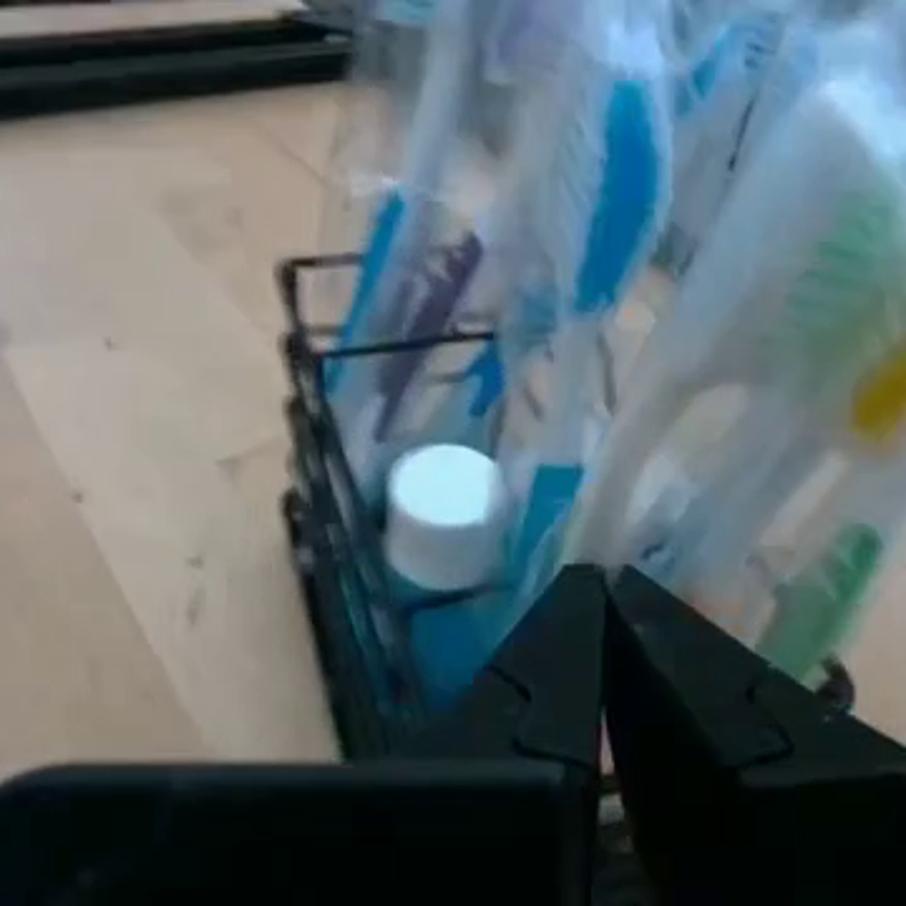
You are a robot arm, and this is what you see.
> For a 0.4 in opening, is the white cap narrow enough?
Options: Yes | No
No
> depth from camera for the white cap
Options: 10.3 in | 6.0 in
6.0 in
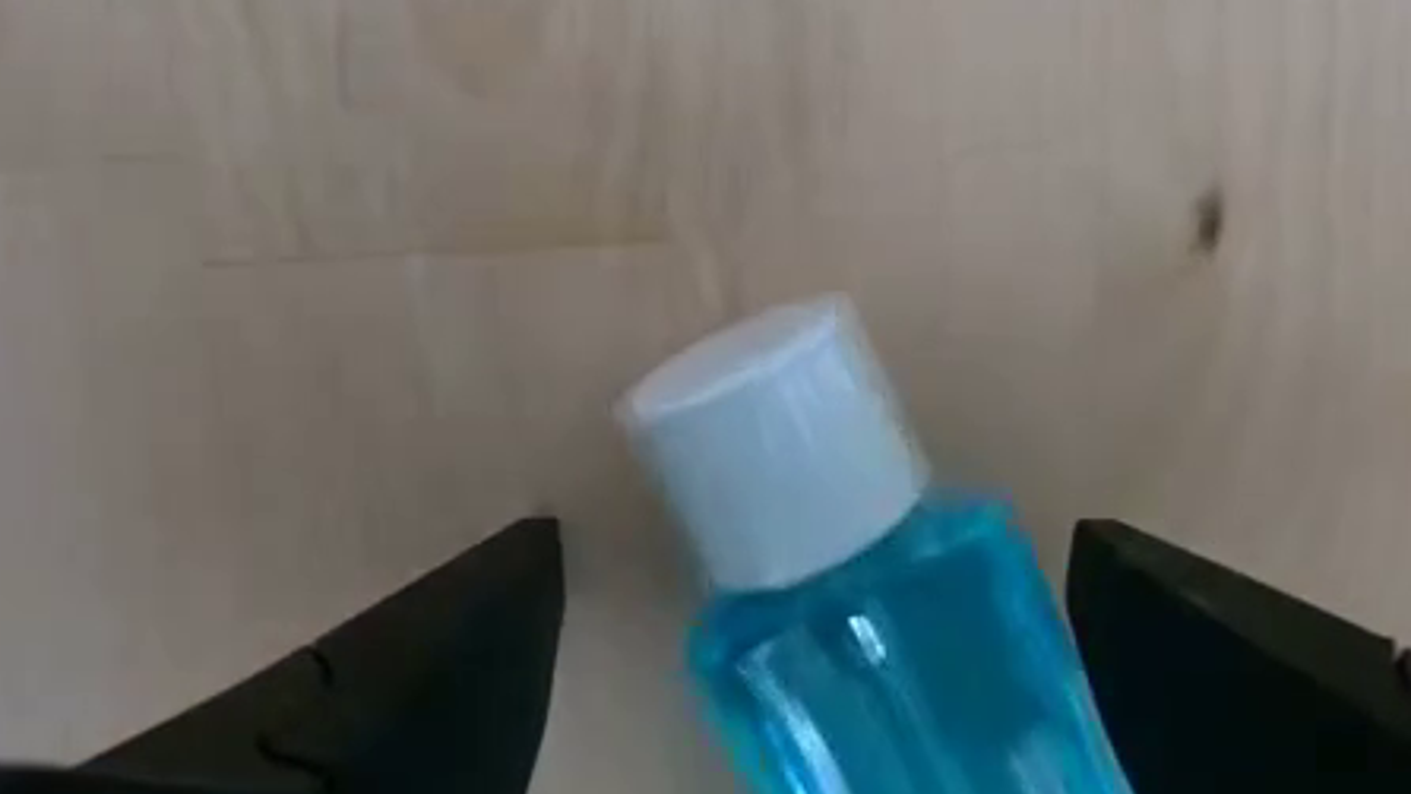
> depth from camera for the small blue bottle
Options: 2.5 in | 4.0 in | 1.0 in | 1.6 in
4.0 in
